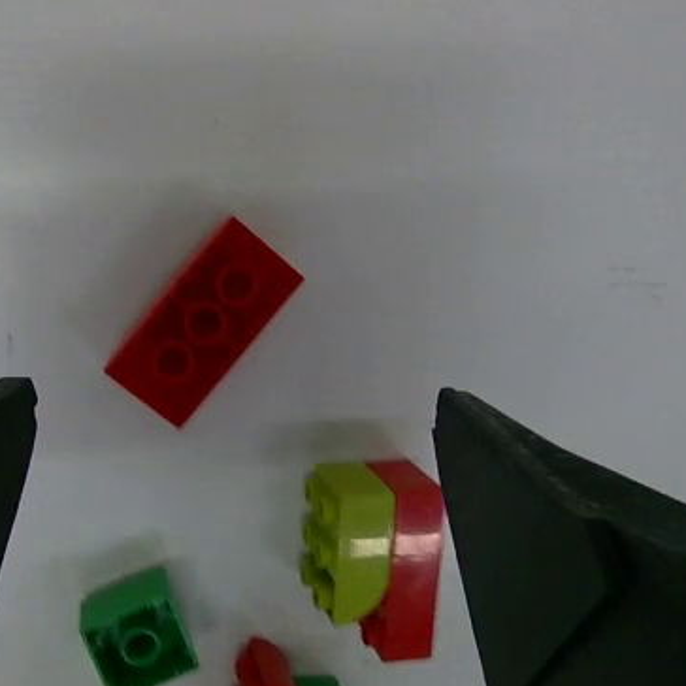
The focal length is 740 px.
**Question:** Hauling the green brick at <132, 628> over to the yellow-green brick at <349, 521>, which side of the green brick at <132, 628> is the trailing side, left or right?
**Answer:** Left.

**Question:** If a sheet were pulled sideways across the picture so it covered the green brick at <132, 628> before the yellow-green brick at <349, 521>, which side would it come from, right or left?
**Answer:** Left.

